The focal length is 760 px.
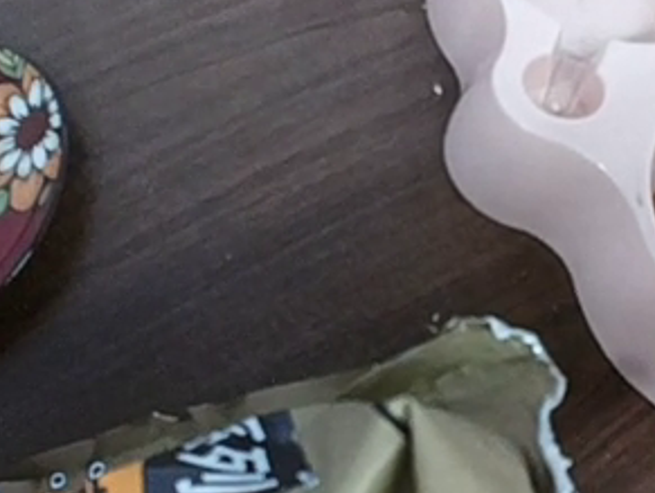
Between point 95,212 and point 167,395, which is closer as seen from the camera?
point 167,395

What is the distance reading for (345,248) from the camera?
31.6 cm

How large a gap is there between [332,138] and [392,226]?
0.170 ft

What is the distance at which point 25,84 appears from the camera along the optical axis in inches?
13.53

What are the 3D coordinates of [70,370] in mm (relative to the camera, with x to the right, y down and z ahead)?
(-107, 48, 299)

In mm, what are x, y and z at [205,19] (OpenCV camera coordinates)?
(-64, -115, 374)

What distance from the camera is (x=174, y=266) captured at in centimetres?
31.7

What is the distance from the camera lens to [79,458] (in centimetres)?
28.3

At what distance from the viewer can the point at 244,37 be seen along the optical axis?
1.205 ft

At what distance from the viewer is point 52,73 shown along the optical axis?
14.34 inches

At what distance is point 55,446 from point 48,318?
0.178ft

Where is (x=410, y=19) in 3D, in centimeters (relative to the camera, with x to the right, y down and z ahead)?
(3.9, -11.5, 36.9)

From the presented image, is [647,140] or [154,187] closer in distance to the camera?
[647,140]

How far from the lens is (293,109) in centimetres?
34.8

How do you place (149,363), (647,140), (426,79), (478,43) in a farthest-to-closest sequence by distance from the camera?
(426,79), (478,43), (149,363), (647,140)

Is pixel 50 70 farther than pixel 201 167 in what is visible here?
Yes

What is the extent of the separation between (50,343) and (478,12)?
231mm

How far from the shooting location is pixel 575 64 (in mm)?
301

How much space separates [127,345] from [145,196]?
0.221 feet

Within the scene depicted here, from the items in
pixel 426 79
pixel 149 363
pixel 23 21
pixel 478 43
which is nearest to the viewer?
pixel 149 363

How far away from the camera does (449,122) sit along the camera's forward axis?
341 mm

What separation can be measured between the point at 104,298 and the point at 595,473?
0.212 m

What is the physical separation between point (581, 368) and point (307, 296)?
0.115 metres
